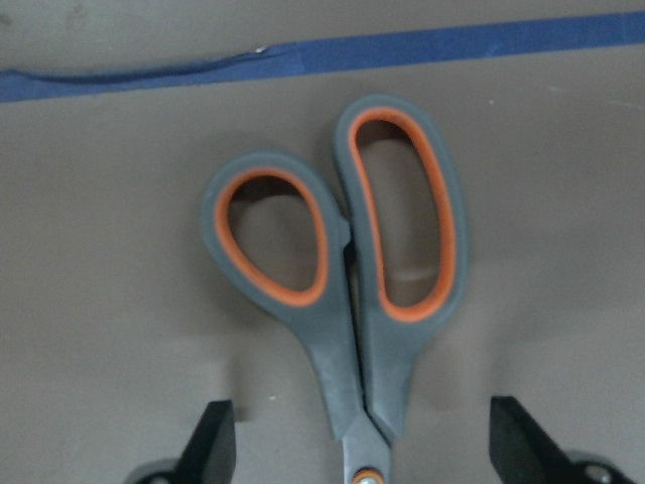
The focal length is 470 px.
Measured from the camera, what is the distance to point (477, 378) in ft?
0.51

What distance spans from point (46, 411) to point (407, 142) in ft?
0.47

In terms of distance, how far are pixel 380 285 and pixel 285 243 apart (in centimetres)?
3.3

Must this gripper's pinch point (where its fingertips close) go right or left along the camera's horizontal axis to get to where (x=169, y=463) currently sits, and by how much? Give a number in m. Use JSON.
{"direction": "left", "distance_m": 0.063}

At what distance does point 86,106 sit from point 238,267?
6.7cm

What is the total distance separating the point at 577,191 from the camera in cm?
15.2

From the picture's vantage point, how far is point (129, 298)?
14.8 centimetres

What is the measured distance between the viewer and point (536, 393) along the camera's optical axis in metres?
0.16

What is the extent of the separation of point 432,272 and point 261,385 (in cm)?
6.7

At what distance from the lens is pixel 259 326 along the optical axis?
5.95 inches

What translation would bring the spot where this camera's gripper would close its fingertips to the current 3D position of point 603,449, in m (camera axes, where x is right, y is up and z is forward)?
(0.085, -0.014, 0.001)

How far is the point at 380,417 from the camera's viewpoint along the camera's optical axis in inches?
5.80

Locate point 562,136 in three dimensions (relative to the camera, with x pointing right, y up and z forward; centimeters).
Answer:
(7.7, 3.4, 15.0)

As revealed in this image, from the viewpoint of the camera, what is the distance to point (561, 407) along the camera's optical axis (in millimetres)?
159

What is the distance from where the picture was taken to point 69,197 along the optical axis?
5.67 inches

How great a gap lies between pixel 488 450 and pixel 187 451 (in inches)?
4.03

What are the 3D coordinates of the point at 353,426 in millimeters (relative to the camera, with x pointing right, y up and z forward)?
(9, -57, 147)

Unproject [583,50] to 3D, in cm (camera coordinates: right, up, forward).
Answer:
(8.2, 6.1, 14.7)

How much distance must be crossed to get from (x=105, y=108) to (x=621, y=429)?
200 mm

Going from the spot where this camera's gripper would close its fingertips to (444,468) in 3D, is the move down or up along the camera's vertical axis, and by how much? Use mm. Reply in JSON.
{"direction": "down", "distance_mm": 19}

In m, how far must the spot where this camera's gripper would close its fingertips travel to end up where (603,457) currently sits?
0.09

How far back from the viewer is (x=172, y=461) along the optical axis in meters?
0.15
